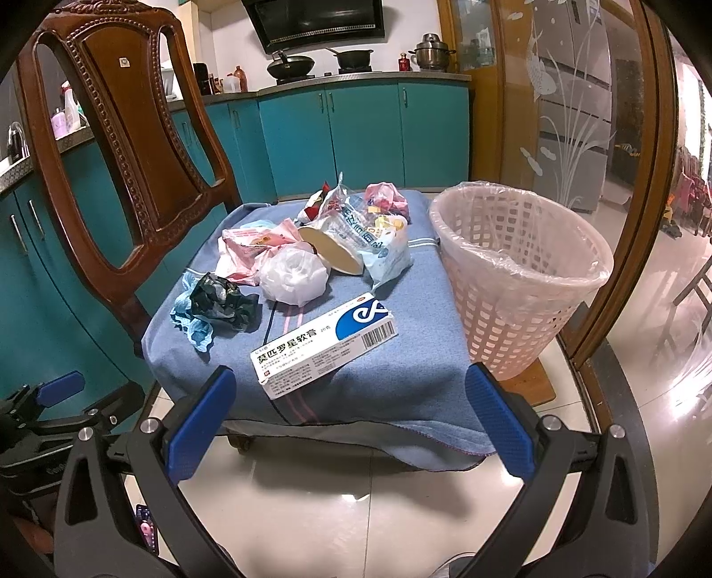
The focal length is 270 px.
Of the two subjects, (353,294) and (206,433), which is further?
(353,294)

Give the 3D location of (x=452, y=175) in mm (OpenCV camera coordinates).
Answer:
(624, -710, 1526)

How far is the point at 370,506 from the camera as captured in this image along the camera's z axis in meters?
0.436

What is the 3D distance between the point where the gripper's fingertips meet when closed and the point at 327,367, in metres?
0.110

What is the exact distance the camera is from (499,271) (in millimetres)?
248

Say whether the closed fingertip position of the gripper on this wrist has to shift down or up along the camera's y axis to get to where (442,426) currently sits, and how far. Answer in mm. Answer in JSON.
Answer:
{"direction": "down", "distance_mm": 100}

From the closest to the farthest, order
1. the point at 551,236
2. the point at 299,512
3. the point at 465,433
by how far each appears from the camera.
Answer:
the point at 465,433, the point at 551,236, the point at 299,512

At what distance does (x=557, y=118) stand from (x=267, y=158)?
1546 mm

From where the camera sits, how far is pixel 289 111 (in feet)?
4.390

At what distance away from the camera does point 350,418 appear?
0.266 m

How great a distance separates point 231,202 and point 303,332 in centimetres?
42.8

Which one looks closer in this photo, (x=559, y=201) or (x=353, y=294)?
(x=353, y=294)

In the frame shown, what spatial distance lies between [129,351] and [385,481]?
0.743m

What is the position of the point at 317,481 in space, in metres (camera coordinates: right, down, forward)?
(-0.077, 0.423, 0.492)

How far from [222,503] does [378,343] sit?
1.915 feet

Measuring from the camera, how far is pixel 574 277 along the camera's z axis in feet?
1.054

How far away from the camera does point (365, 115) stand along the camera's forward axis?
1.341 m

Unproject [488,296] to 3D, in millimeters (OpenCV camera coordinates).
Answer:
(159, 9, 292)

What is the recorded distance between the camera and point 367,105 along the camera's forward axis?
129.7 cm

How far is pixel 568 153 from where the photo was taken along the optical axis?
54.8 centimetres

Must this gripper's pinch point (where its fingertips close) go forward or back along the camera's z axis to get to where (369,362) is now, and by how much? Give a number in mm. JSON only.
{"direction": "forward", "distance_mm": 110}

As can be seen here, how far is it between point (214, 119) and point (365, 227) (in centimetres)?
112.1

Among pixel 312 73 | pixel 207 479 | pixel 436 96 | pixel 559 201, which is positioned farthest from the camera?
pixel 312 73

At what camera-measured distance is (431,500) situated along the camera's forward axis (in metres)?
0.428

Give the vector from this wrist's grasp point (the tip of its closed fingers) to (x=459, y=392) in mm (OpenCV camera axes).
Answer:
(96, 57, 93)

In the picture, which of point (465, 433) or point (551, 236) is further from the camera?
point (551, 236)

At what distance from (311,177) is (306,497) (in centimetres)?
163.7
